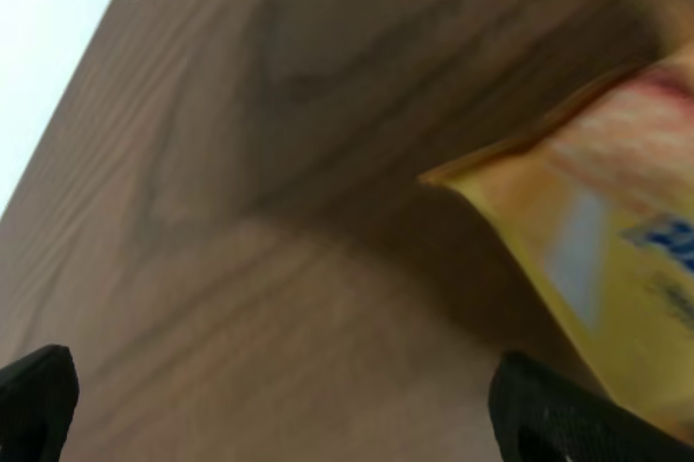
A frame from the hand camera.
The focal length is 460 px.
[request] Do we move right or left to line up with the orange-yellow packet located at (612, 267)?
[reply] Right, judging by the image.
[request] Seen from my wrist camera, is the orange-yellow packet located at (612, 267) above or below my line, and how far? (in centimeters)
[reply] 2.5 cm up in the tool frame.
